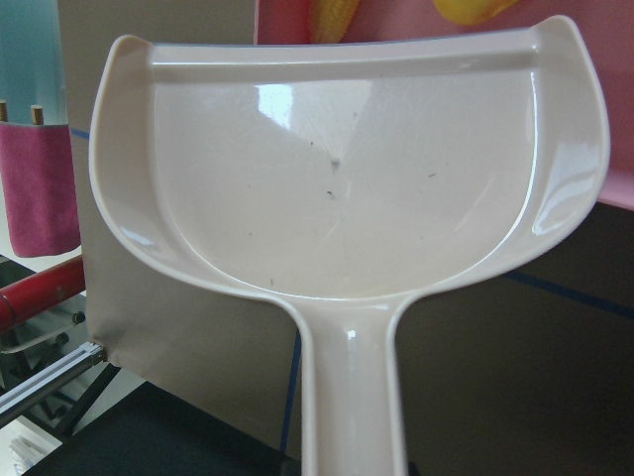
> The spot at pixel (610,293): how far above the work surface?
0.0 cm
